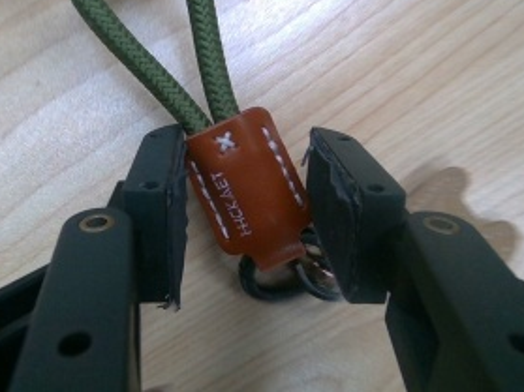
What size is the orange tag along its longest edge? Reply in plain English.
The physical length of the orange tag comes to roughly 3.8 cm.

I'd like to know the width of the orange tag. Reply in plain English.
For the orange tag, the width is 2.4 cm.

